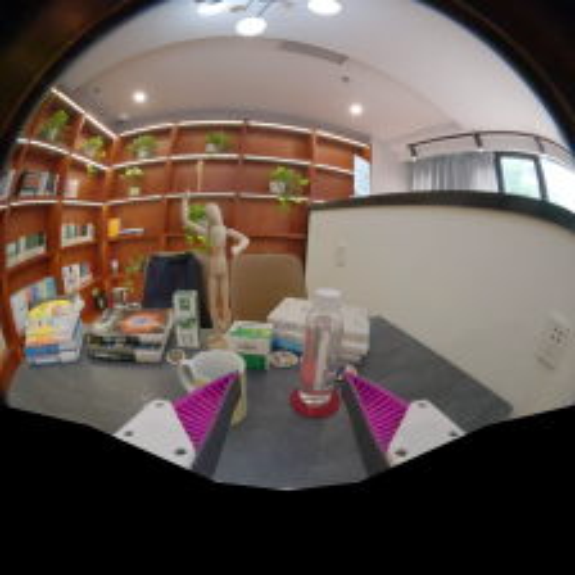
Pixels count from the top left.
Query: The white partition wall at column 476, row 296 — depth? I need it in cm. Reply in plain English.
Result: Depth: 38 cm.
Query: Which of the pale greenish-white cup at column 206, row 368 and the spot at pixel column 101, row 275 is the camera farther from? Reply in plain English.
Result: The spot at pixel column 101, row 275 is more distant.
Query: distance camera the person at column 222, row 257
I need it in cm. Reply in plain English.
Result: I'd say 45 cm.
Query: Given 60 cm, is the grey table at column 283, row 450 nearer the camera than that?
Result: Yes
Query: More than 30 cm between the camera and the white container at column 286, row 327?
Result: Yes
